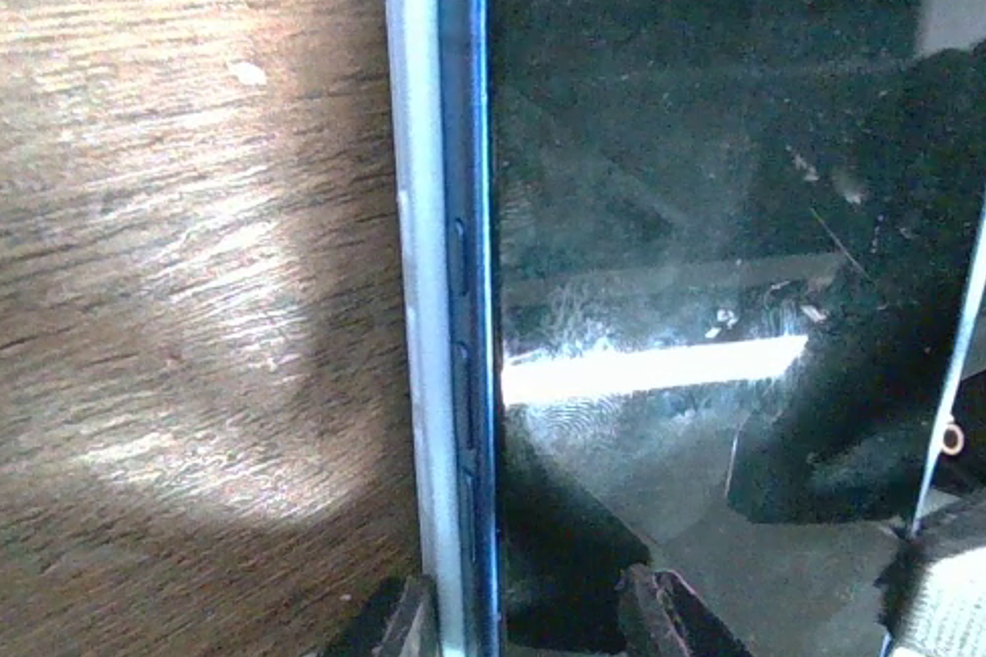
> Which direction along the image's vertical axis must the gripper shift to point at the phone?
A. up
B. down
A
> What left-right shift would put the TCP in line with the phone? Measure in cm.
right 1.8 centimetres
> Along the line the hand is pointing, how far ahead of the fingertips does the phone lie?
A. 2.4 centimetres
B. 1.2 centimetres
B
